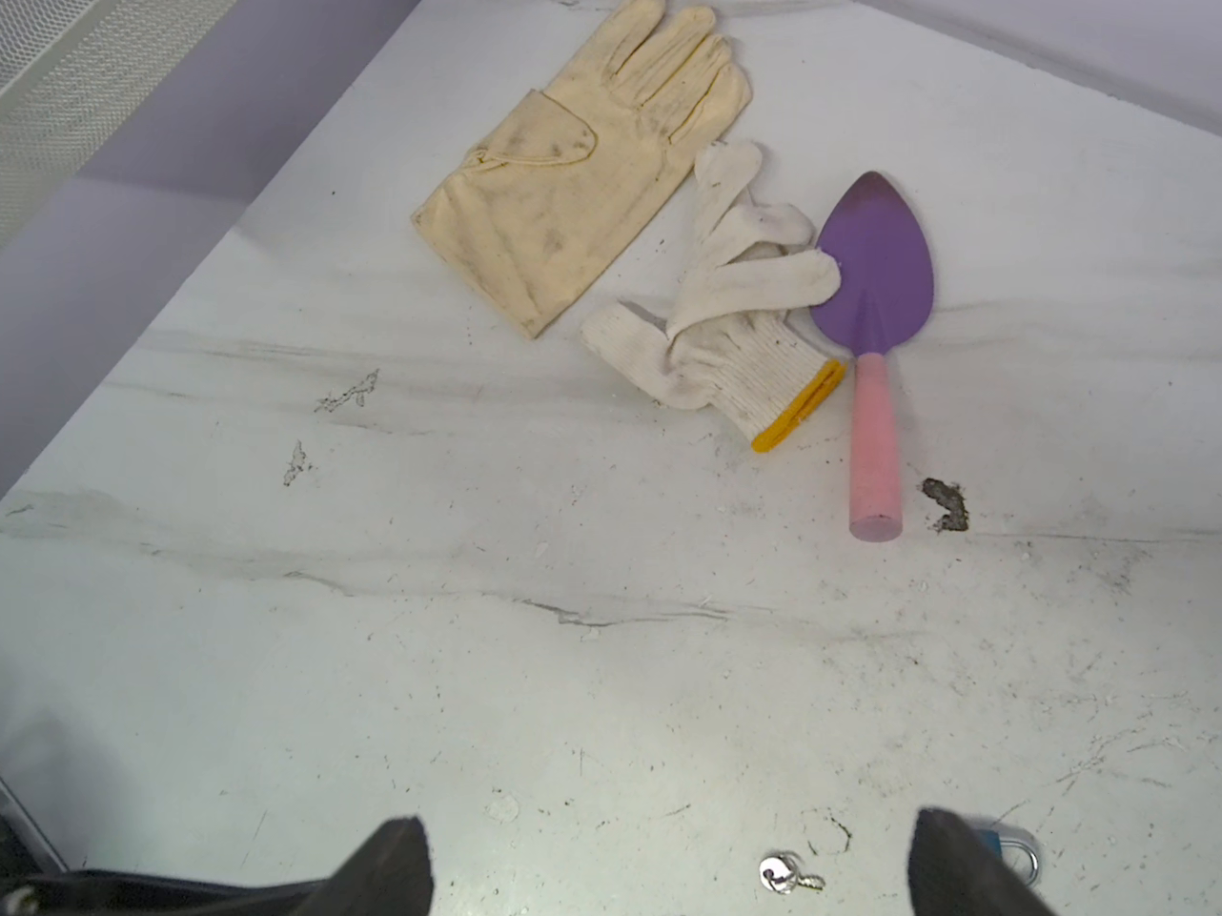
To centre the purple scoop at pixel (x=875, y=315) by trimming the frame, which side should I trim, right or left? left
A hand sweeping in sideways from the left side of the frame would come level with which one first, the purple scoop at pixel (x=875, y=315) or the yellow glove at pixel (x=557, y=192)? the yellow glove
